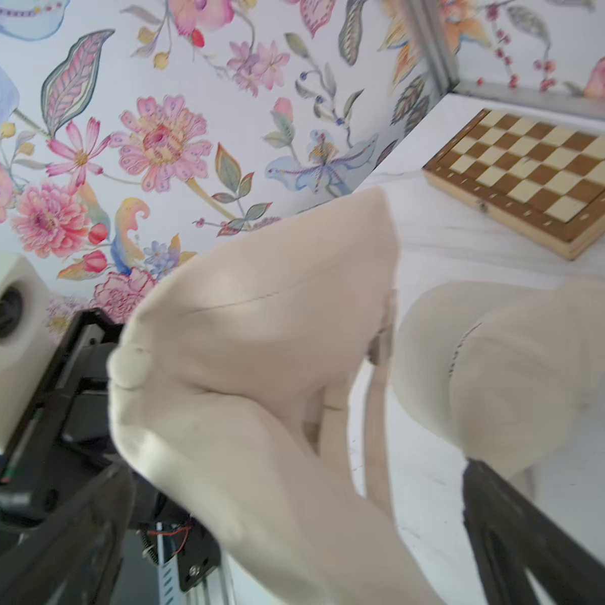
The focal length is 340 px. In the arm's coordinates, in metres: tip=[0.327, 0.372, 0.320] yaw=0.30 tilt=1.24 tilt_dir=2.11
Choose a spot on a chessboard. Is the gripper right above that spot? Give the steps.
Chessboard: at (557, 181)
Spot straight below the gripper: (502, 560)
Error right in the picture: about 0.174 m
Error up in the picture: about 0.309 m
Picture right, in the arm's axes = (cos(yaw), sin(yaw)) = (cos(0.30), sin(0.30)) = (0.955, 0.296)
Picture up, in the arm's axes = (-sin(yaw), cos(yaw)) = (-0.296, 0.955)
Move = error right * picture right + error up * picture up = 0.174 * (0.955, 0.296) + 0.309 * (-0.296, 0.955) = (0.075, 0.347) m
Goal = tip + move = (0.327, 0.372) + (0.075, 0.347) = (0.402, 0.719) m
Length of the move = sqrt(0.075^2 + 0.347^2) = 0.355 m
Lined up (within 0.02 m)? 0.355 >= 0.02, so no
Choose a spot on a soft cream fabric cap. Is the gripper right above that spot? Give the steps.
Soft cream fabric cap: at (503, 354)
Spot straight below the gripper: (502, 560)
Error right in the picture: about 0.060 m
Error up in the picture: about 0.115 m
Picture right, in the arm's axes = (cos(yaw), sin(yaw)) = (cos(0.30), sin(0.30)) = (0.955, 0.296)
Picture up, in the arm's axes = (-sin(yaw), cos(yaw)) = (-0.296, 0.955)
Move = error right * picture right + error up * picture up = 0.060 * (0.955, 0.296) + 0.115 * (-0.296, 0.955) = (0.023, 0.128) m
Goal = tip + move = (0.327, 0.372) + (0.023, 0.128) = (0.350, 0.500) m
Length of the move = sqrt(0.023^2 + 0.128^2) = 0.130 m
Lined up (within 0.02 m)? 0.130 >= 0.02, so no
